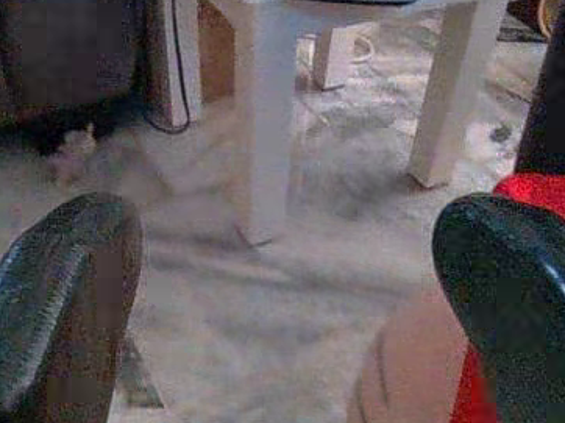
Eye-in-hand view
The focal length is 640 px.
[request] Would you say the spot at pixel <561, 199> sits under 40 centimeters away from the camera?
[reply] yes
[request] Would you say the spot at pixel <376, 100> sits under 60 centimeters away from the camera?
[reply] no
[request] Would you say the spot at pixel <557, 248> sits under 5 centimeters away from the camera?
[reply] no
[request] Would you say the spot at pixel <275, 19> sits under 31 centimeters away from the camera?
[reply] no
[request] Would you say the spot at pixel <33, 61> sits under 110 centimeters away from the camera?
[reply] yes
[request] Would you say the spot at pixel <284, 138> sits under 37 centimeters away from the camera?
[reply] no
